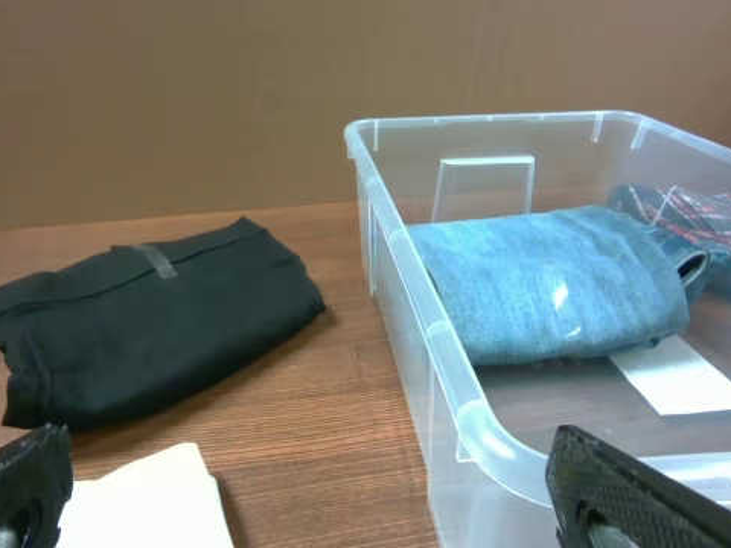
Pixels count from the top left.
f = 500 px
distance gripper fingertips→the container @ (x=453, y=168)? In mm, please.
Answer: 416 mm
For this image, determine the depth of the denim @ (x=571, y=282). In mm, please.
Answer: 344 mm
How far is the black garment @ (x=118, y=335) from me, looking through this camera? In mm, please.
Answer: 343 mm
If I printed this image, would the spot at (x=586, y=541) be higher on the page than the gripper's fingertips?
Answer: no
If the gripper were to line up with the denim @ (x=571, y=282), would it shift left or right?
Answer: right
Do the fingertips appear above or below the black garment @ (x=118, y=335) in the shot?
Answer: below
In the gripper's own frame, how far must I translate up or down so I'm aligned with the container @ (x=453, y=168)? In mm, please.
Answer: down: 42 mm
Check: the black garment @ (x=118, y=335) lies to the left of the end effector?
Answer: yes
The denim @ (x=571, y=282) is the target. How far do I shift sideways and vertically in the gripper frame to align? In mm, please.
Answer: right: 180 mm / down: 84 mm
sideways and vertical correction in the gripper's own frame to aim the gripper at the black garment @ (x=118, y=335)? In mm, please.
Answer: left: 136 mm / down: 117 mm
